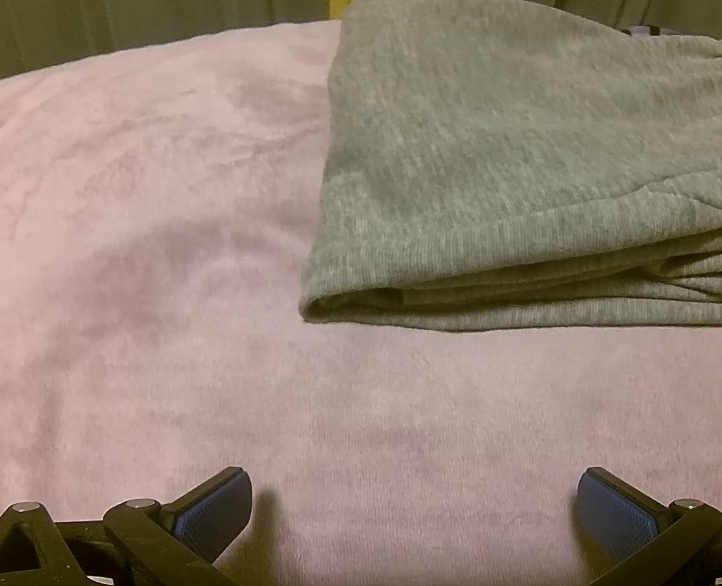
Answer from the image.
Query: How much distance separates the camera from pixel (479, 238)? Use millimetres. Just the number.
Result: 206
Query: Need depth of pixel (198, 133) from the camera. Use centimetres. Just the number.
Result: 35.3
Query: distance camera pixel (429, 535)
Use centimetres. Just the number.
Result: 16.7
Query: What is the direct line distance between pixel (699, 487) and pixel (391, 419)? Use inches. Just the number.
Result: 5.1
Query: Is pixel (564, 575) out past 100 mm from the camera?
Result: yes
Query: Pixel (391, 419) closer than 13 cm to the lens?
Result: no
